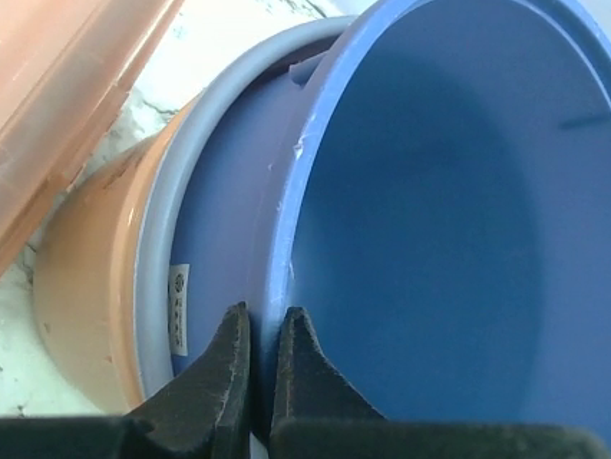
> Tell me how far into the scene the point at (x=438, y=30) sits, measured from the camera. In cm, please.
22.1 cm
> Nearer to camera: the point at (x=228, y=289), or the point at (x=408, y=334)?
the point at (x=228, y=289)
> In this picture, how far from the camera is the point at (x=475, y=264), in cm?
31.5 cm
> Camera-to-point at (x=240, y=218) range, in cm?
16.0 cm
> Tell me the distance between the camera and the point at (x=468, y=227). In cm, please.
31.2 cm
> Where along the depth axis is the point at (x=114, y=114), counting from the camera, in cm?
35.6 cm
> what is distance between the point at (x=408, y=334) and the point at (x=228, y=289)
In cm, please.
19.2 cm
